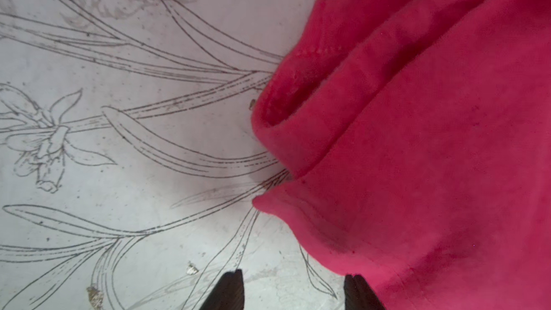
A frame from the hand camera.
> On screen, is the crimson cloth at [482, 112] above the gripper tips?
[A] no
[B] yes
B
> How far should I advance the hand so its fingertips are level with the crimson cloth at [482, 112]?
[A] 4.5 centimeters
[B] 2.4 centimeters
B
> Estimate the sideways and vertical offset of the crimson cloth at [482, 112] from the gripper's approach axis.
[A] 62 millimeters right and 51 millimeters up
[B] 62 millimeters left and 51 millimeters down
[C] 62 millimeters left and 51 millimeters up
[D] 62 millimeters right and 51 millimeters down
A
